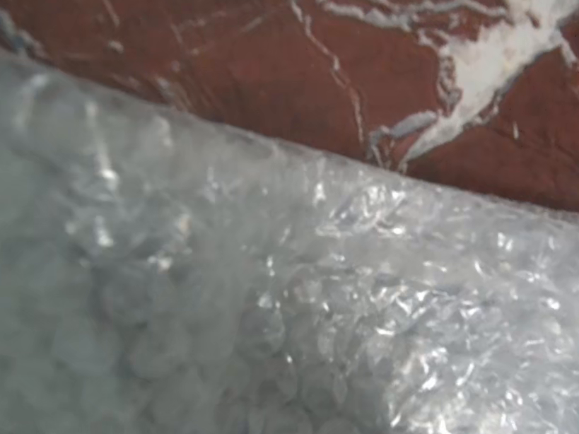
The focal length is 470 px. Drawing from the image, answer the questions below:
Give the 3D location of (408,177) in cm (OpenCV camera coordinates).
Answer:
(2.7, -0.8, 10.6)

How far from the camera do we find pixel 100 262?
9.1 cm

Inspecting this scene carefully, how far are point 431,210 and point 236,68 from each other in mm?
50

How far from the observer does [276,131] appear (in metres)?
0.102

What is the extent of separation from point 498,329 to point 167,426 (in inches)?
2.91

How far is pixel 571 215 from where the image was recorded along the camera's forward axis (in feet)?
0.371

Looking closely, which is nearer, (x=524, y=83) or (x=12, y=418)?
(x=12, y=418)

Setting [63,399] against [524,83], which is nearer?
[63,399]

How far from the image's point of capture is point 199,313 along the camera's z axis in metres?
0.094

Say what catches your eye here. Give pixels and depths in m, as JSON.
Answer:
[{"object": "sheet", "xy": [568, 361], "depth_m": 0.106}]

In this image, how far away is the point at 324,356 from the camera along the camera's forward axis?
0.097m

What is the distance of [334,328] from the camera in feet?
0.319

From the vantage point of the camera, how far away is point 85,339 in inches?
3.56

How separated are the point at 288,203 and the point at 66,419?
0.186ft

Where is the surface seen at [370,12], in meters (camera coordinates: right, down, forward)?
(0.018, -0.042, 0.106)

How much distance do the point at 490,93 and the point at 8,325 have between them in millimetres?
111

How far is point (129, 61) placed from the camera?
9.7cm
